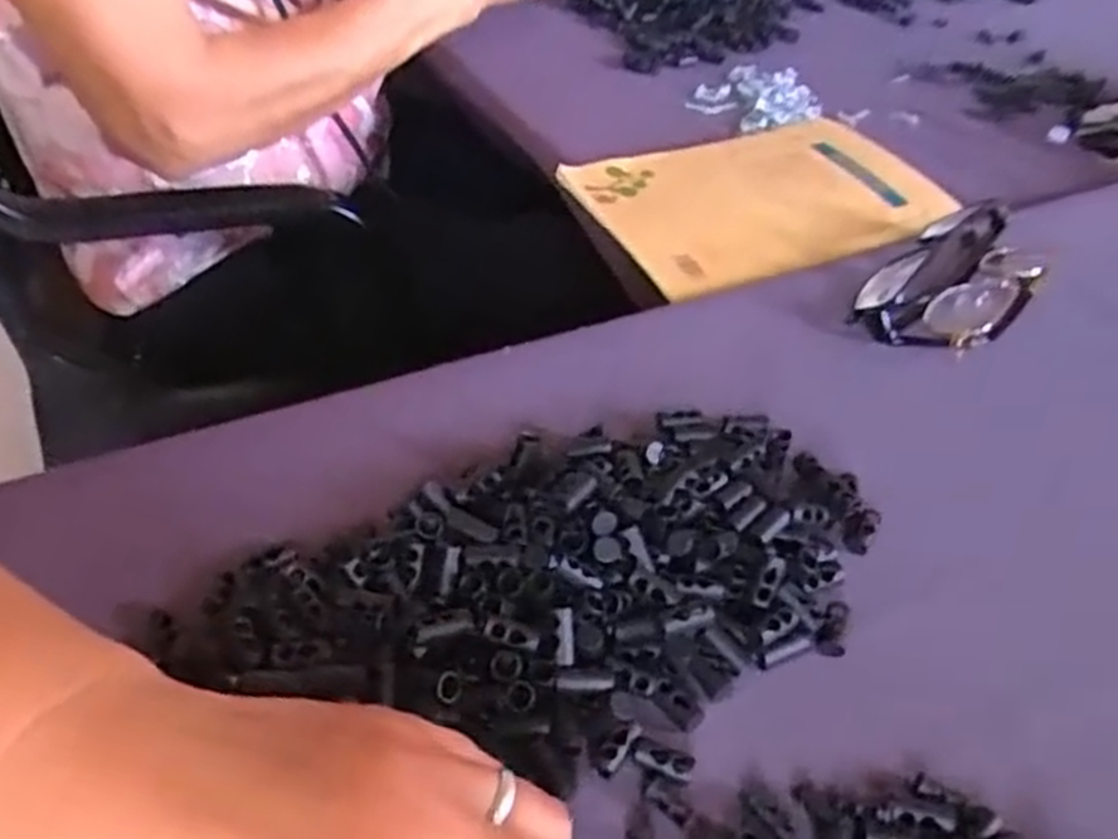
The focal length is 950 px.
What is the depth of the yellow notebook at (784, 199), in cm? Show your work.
Edge pixels: (557, 168), (960, 207)
Real size ≈ 24.1 cm
Size in the image = √((960 − 557)² + (207 − 168)²) = 405 px
Distance = focal length × real size ÷ size in the image = 950 × 24.1 ÷ 405 = 56.5 cm
